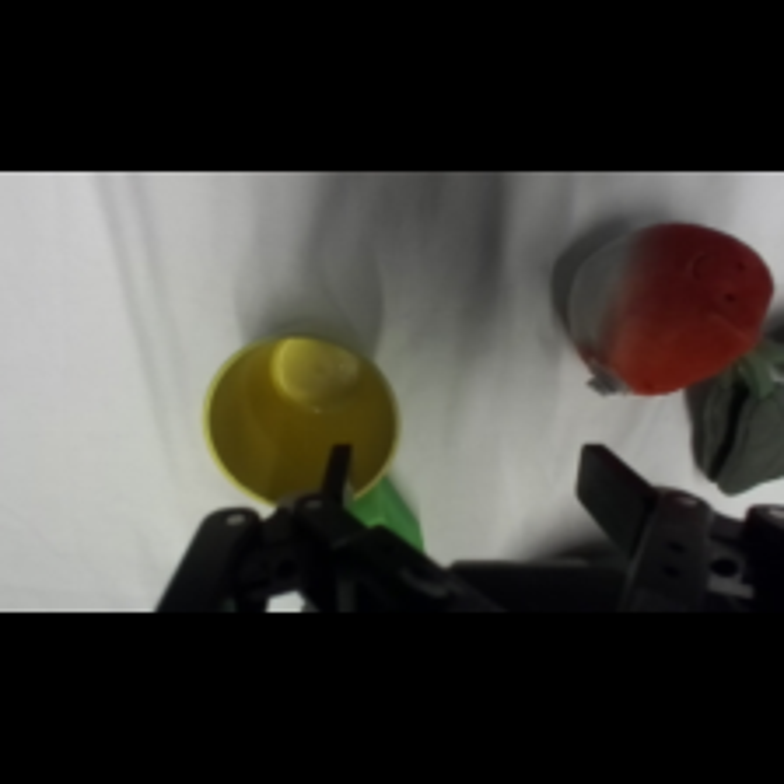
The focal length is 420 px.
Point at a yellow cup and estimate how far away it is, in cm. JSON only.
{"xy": [274, 411], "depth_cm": 23.4}
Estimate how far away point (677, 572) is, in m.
0.083
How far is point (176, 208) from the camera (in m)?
0.213
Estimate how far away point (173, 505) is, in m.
0.269
